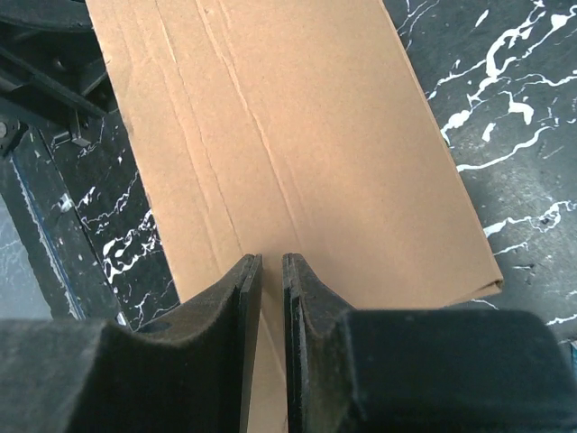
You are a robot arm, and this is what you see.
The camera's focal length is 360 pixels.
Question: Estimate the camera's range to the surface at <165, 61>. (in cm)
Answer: 16.7

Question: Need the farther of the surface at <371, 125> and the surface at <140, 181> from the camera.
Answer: surface at <140, 181>

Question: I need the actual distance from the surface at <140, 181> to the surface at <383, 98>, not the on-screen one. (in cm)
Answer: 26.3

